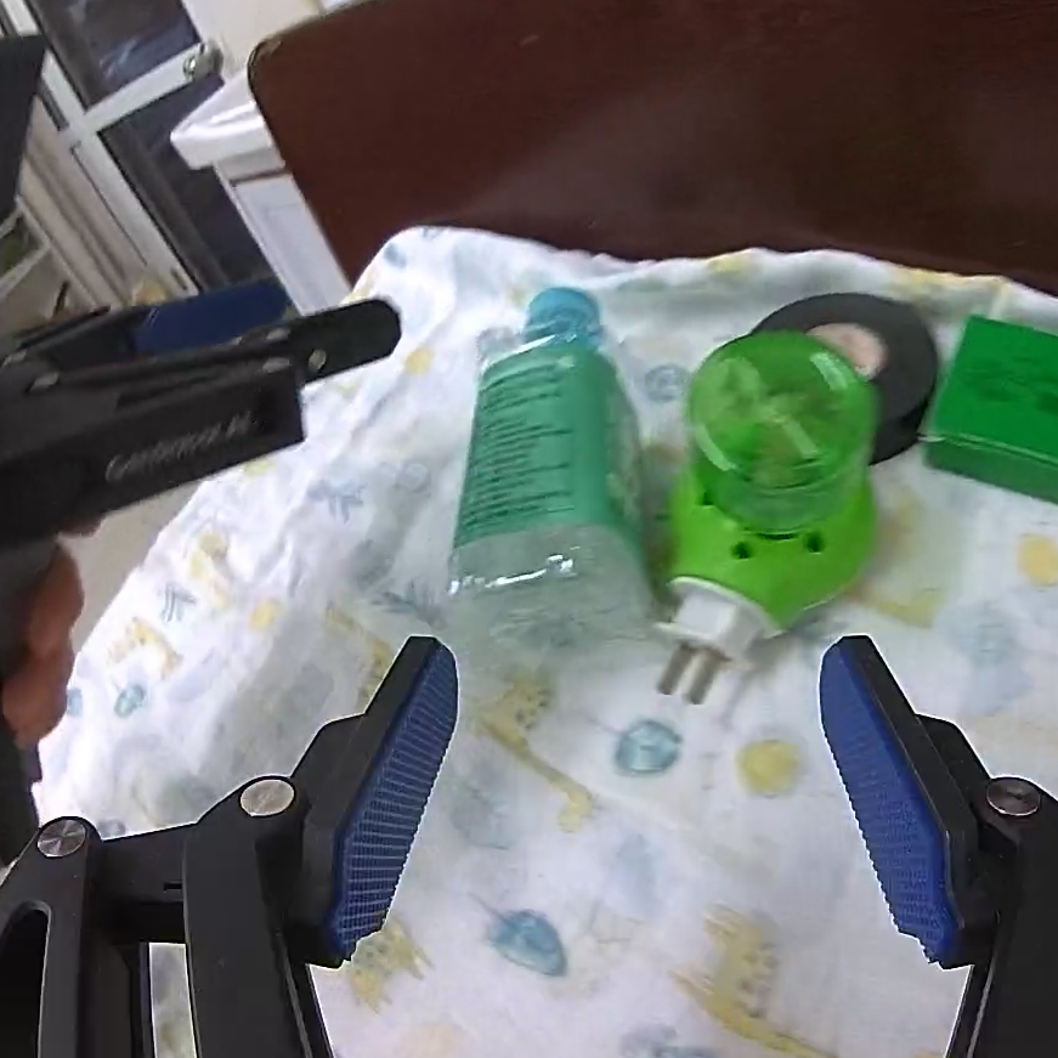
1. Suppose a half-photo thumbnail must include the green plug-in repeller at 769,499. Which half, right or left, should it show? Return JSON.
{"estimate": "right"}
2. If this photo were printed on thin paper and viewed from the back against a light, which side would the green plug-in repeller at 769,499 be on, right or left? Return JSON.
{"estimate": "left"}
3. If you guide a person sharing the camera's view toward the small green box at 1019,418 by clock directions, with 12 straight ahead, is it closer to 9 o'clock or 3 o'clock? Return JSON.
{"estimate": "3 o'clock"}
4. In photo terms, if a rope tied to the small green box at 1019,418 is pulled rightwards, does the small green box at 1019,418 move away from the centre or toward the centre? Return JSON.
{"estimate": "away from the centre"}
